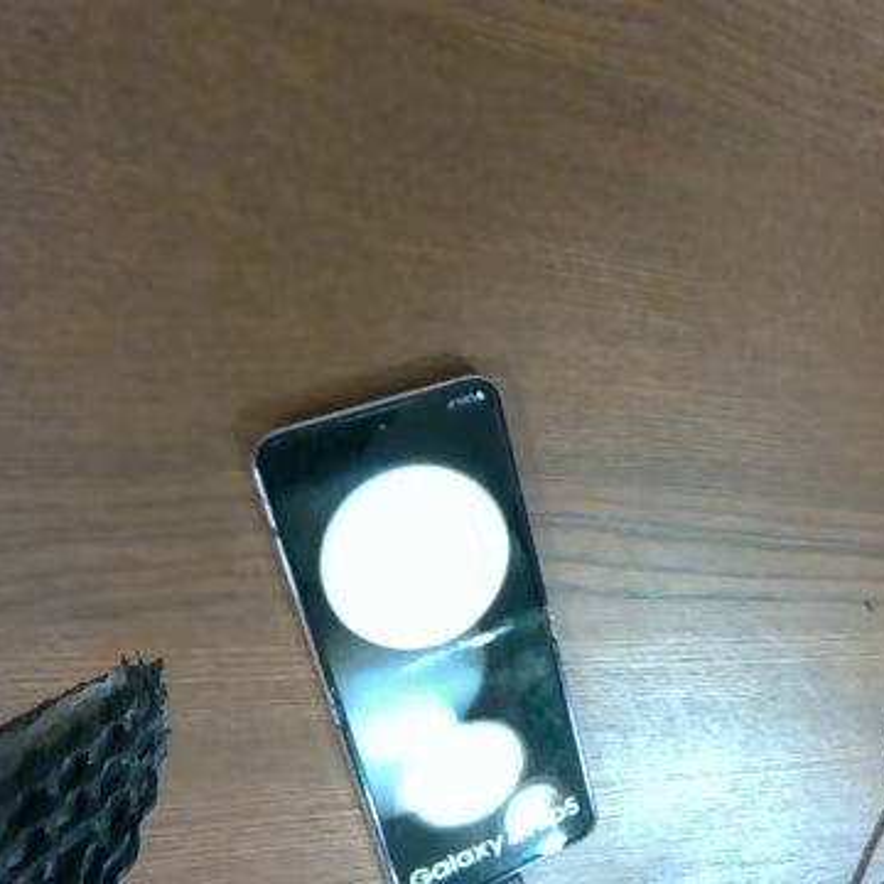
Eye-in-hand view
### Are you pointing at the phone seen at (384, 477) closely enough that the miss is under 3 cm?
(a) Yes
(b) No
(b)

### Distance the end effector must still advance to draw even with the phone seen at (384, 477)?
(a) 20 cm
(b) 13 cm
(b)

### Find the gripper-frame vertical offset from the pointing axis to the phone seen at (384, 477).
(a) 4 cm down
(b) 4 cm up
(a)

